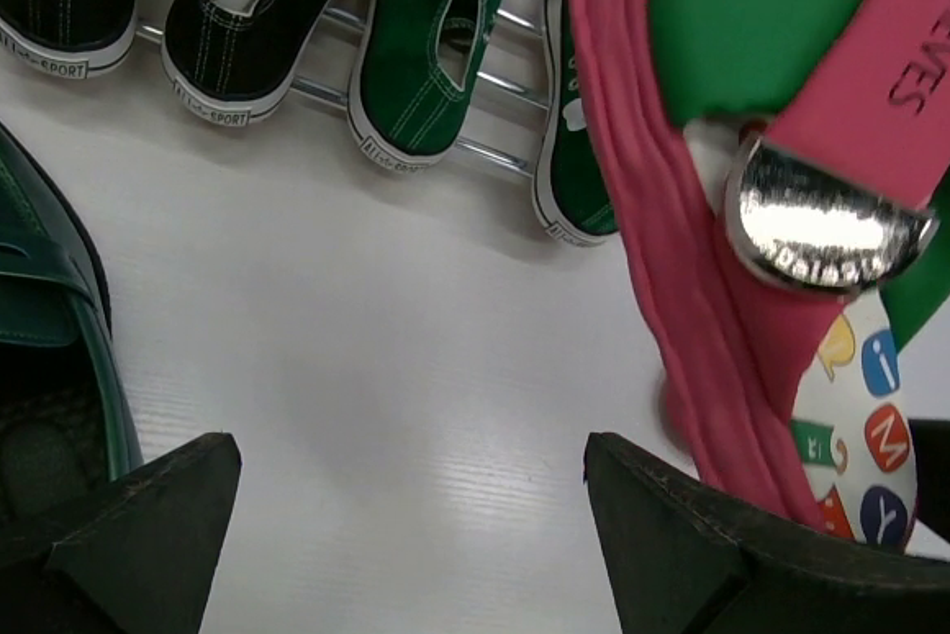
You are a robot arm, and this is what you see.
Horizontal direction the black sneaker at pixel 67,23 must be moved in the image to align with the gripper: right.
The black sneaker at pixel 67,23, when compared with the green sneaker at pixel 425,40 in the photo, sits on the left.
